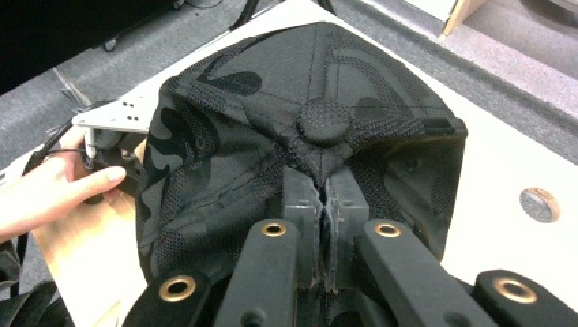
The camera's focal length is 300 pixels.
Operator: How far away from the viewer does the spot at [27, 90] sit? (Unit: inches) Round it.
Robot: Somewhere near 53 in.
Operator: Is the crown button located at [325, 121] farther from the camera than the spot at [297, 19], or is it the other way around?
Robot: Probably the spot at [297, 19].
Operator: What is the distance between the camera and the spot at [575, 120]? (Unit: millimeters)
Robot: About 1156 mm from the camera.
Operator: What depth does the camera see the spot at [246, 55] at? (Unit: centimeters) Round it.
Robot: 15 cm, roughly.
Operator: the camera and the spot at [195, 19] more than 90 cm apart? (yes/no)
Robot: yes
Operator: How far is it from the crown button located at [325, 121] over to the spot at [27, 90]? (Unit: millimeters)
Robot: Around 1769 mm, point to point.
